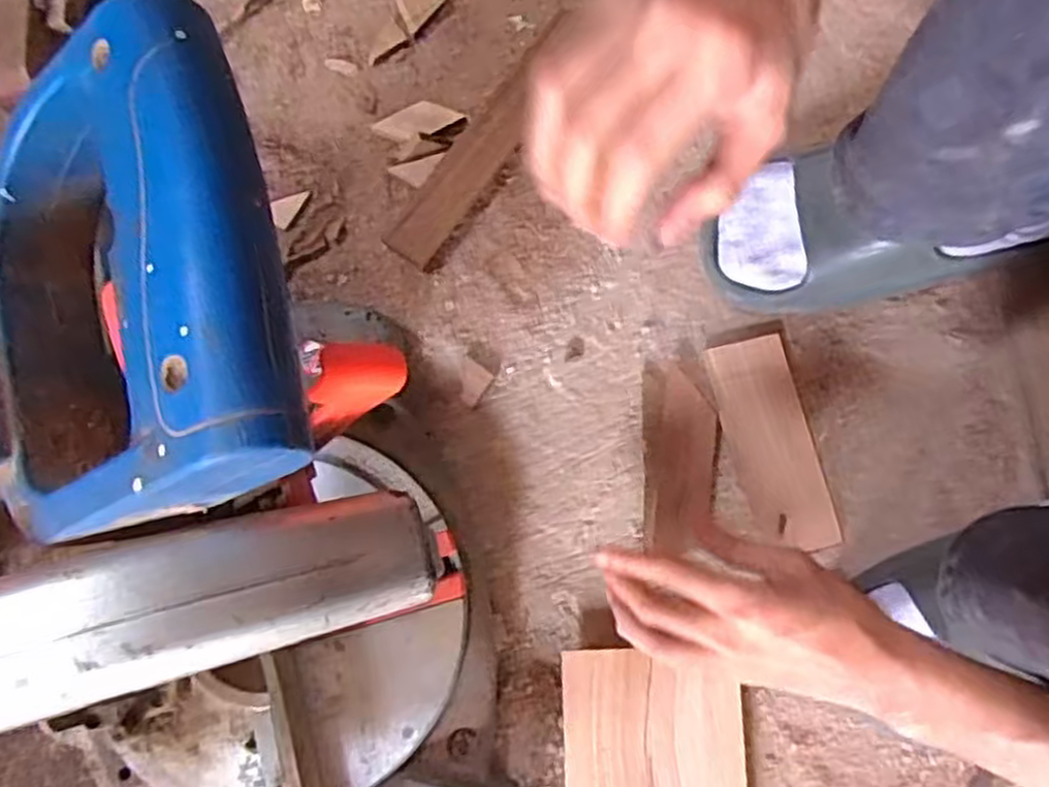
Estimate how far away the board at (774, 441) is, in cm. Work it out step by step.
Edges: (741, 339), (807, 552)
Actual span ≈ 15.0 cm
Span in the image = √((807 − 741)² + (552 − 339)²) = 223 px
Focal length ≈ 800 px
Distance = focal length × actual span ÷ span in the image = 800 × 15.0 ÷ 223 = 53.8 cm
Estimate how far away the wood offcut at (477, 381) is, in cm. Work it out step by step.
Edges: (469, 355), (469, 407)
Actual span ≈ 3.5 cm
Span in the image = 407 − 355 = 52 px
Distance = focal length × actual span ÷ span in the image = 800 × 3.5 ÷ 52 = 53.8 cm
